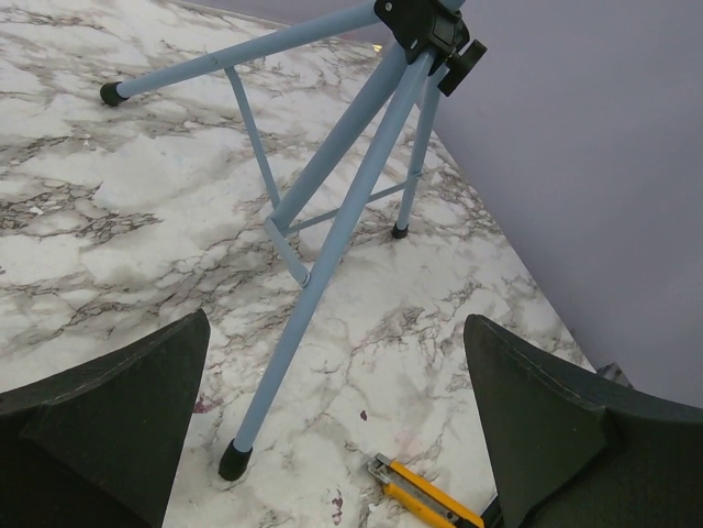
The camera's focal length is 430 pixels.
Measured from the camera, pixel (x=528, y=257) is 772 mm away.
As for pixel (x=593, y=396) and pixel (x=486, y=246), the farther away is pixel (x=486, y=246).
Ranking pixel (x=439, y=84) and pixel (x=232, y=275) by depth, the farther comes out as pixel (x=232, y=275).
